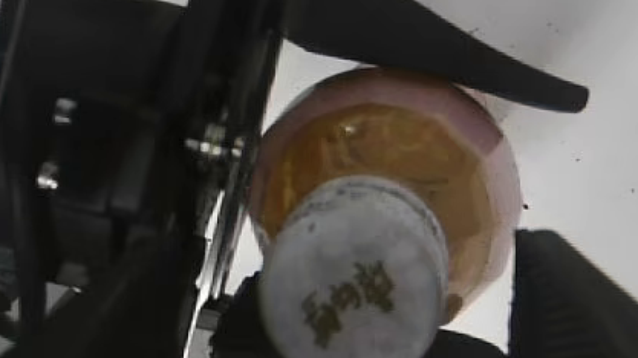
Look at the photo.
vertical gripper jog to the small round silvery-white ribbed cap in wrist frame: Up 0.007 metres.
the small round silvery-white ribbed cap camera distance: 0.113 metres.
